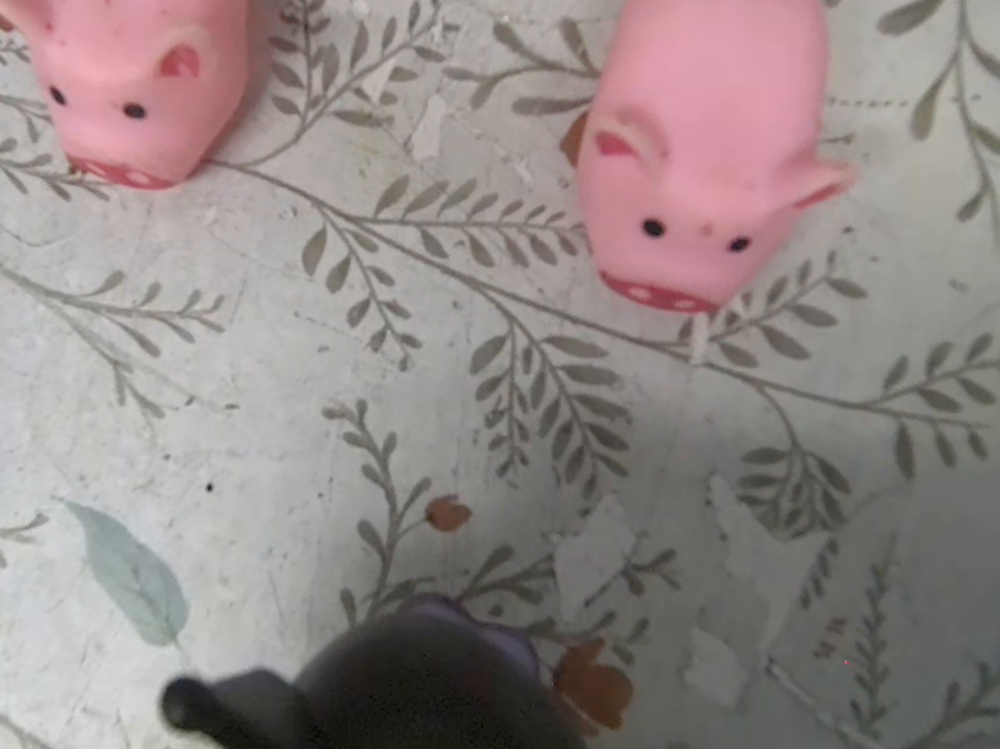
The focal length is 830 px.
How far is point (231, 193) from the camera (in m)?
0.14
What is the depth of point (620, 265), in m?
0.12
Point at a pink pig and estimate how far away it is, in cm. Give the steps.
Location: (706, 169)
Edge pixels: (585, 132), (823, 87)
Apparent size = √((823 - 585)² + (132 - 87)²) = 242 px
Actual size ≈ 3.2 cm
Depth = focal length · actual size / apparent size = 830 · 3.2 / 242 = 11.0 cm
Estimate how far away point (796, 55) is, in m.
0.11
